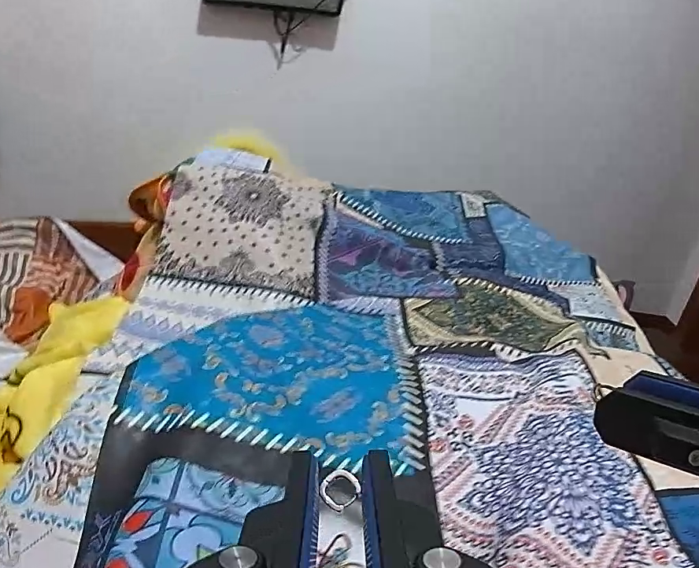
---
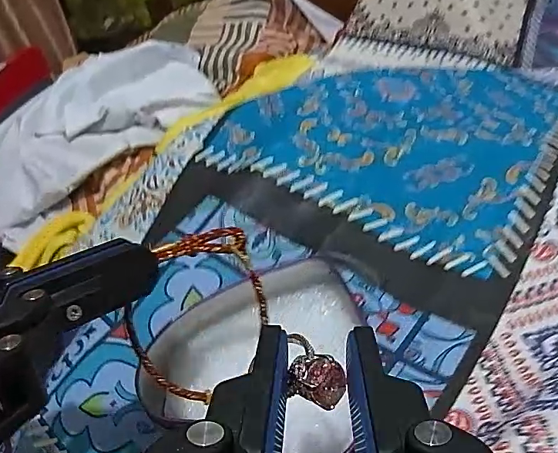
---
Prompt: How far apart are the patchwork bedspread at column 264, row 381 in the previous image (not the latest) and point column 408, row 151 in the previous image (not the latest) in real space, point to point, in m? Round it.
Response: 1.3

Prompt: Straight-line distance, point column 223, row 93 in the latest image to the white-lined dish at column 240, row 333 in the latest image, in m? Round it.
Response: 0.7

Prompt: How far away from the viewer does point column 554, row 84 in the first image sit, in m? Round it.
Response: 1.5

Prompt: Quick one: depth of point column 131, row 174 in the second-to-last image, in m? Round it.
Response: 1.4

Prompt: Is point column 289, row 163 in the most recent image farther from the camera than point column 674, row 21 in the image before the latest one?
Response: no

